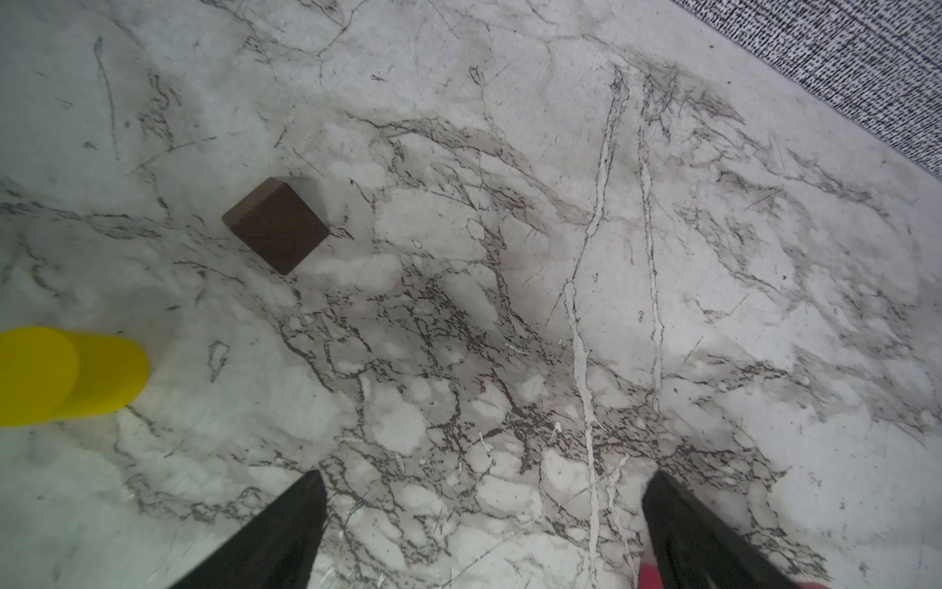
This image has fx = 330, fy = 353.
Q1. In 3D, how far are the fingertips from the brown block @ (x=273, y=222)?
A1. 5.3 inches

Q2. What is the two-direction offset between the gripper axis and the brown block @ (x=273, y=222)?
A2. 3.6 inches to the left, 2.1 inches up

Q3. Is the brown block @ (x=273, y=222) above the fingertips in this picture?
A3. yes

